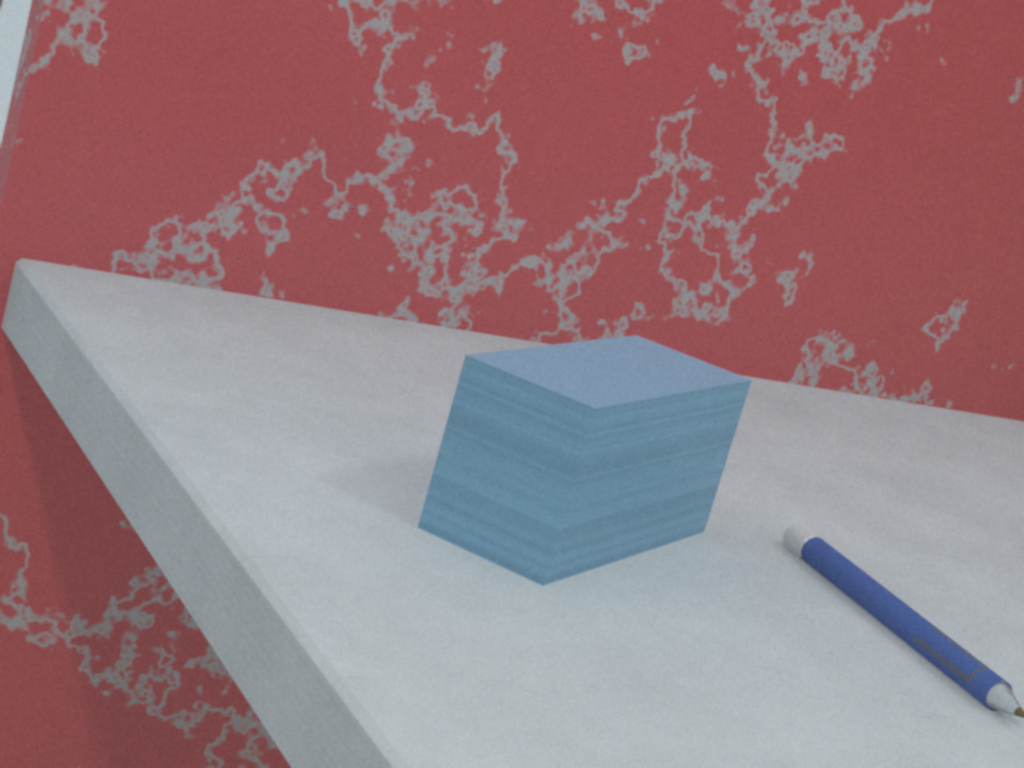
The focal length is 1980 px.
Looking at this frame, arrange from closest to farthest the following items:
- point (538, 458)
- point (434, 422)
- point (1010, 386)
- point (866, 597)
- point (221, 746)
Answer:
point (538, 458), point (866, 597), point (434, 422), point (221, 746), point (1010, 386)

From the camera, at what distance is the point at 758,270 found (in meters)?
0.898

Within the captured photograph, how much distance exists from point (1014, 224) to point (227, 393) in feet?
1.502

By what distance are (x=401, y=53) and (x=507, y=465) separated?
0.934 ft

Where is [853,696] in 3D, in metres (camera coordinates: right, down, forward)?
(0.093, 0.085, 0.535)

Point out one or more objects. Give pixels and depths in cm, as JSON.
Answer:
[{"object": "block", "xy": [581, 454], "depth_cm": 54.3}]

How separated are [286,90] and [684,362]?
0.229 meters

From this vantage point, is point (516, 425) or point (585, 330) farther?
point (585, 330)

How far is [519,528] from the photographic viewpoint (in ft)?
1.820

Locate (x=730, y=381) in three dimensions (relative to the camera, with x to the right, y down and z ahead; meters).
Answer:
(0.069, -0.001, 0.625)

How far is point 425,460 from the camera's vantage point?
0.640 metres

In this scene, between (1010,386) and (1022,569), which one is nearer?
(1022,569)

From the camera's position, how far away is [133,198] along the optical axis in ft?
2.503

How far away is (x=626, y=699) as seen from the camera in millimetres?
488

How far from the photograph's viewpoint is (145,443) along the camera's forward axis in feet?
1.935

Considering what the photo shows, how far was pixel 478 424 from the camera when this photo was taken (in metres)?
0.559

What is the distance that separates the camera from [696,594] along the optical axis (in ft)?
1.913

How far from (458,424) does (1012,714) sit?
0.571 feet
